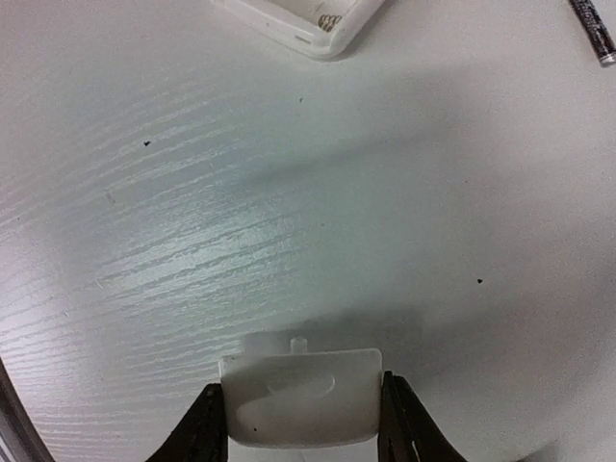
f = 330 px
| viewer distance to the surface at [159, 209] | 10.2 cm |
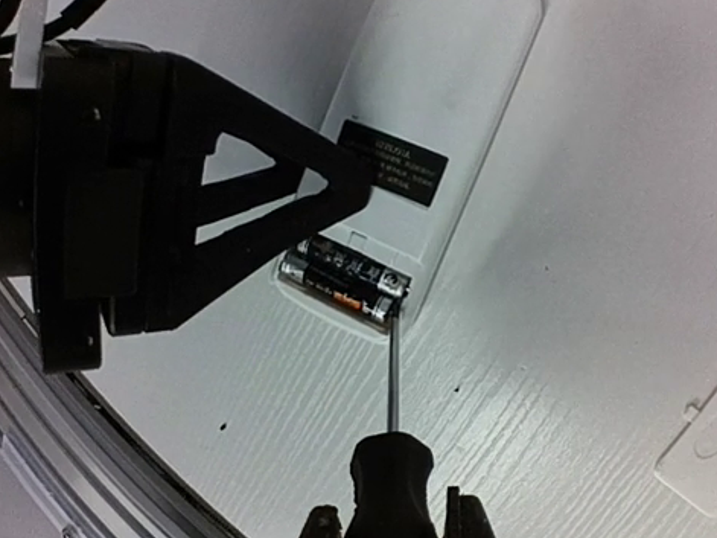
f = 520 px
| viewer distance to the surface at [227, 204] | 16.2 cm |
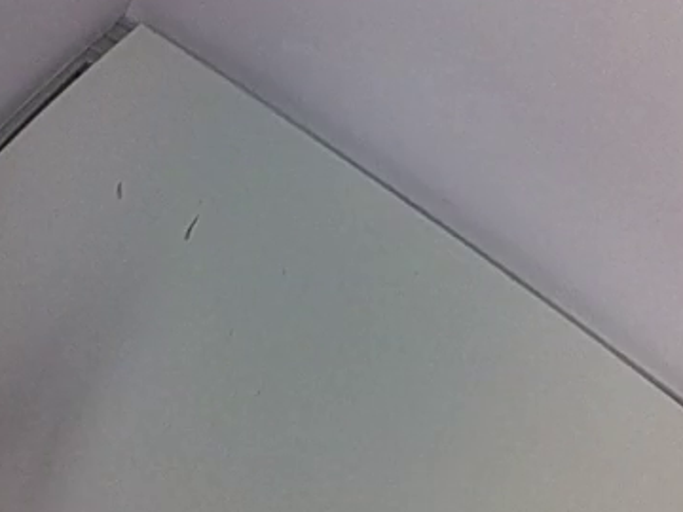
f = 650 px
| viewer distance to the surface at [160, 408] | 40.1 cm |
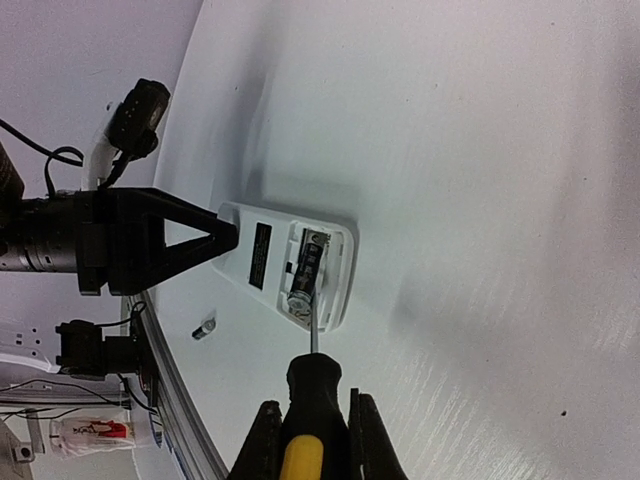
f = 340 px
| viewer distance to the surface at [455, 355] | 11.3 cm |
